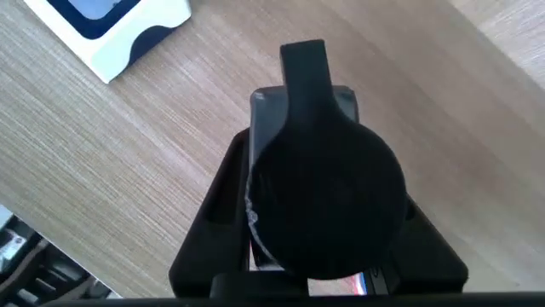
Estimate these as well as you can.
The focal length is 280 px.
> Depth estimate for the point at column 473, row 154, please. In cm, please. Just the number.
30.6
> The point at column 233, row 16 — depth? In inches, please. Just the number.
11.1
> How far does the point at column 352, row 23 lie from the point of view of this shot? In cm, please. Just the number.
30.1
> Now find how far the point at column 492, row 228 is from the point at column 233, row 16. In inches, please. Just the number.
13.9
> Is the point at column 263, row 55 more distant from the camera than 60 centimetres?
Nope
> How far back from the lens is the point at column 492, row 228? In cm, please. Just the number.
30.1
